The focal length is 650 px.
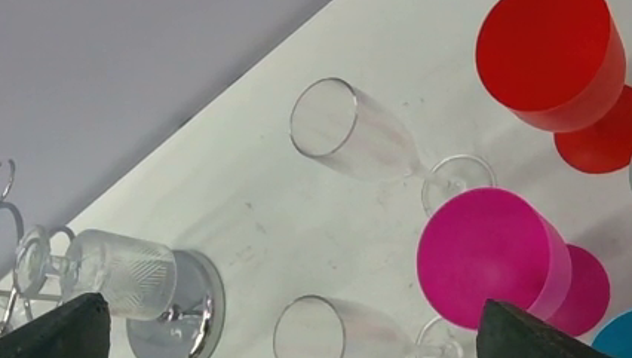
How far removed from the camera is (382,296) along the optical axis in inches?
23.48

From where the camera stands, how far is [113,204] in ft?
2.855

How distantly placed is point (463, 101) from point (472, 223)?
0.239 metres

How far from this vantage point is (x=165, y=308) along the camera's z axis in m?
0.544

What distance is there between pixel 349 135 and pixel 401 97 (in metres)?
0.256

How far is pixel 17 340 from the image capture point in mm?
106

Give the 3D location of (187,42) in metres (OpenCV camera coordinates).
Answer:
(-0.143, -0.150, 0.725)

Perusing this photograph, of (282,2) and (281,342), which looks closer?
(281,342)

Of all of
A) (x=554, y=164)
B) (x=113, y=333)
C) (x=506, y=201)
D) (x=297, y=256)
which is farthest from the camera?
(x=113, y=333)

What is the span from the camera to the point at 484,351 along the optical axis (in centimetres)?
14.1

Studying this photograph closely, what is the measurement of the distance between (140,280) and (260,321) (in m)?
0.189

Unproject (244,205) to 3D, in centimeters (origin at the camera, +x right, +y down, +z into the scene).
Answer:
(-8.2, 3.1, 72.9)

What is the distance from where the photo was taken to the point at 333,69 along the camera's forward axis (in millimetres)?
704

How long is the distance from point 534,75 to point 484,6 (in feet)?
0.818

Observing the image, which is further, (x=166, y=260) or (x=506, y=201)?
(x=166, y=260)

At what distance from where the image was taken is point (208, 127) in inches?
31.32

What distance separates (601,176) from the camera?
0.512 m

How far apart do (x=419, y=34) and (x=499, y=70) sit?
0.261 meters

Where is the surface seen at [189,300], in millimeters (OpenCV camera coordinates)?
(-144, 138, 720)

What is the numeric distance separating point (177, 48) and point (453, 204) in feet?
1.438

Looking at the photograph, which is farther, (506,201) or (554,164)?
(554,164)

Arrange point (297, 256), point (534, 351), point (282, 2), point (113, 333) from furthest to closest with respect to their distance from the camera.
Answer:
point (113, 333), point (282, 2), point (297, 256), point (534, 351)

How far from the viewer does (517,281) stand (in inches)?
14.22
